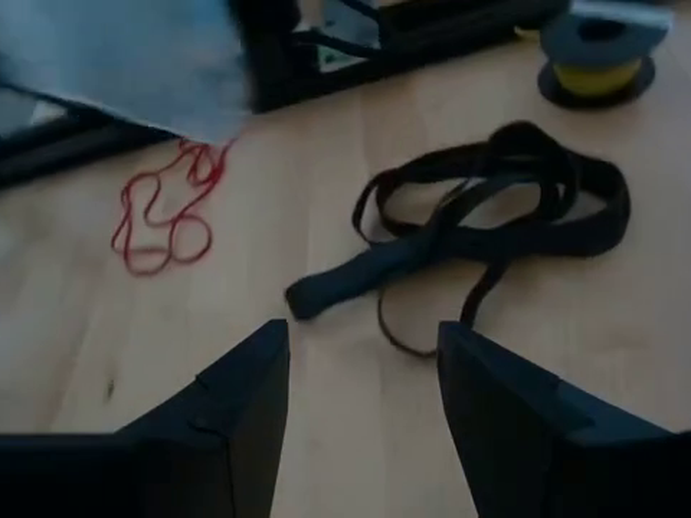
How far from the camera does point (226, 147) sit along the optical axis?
0.399m

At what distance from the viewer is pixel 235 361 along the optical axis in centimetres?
8.0

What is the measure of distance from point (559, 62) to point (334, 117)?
0.163 metres

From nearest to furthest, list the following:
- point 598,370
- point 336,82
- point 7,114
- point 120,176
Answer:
point 598,370
point 336,82
point 120,176
point 7,114

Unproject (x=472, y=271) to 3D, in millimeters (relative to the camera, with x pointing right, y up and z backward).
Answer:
(70, -7, -266)

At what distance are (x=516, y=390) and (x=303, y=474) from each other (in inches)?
7.46

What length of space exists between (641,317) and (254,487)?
0.221 metres

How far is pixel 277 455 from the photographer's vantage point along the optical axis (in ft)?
0.296

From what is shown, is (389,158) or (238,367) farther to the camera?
(389,158)

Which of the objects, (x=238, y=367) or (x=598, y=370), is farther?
(x=598, y=370)

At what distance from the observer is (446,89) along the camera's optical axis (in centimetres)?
35.9

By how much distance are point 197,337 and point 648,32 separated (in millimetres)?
331

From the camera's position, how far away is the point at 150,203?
0.386m

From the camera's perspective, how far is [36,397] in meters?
0.305

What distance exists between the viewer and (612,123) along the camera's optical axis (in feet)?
0.980

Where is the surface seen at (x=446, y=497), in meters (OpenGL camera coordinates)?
(0.045, -0.106, -0.210)

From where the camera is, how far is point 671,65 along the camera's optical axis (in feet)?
1.023
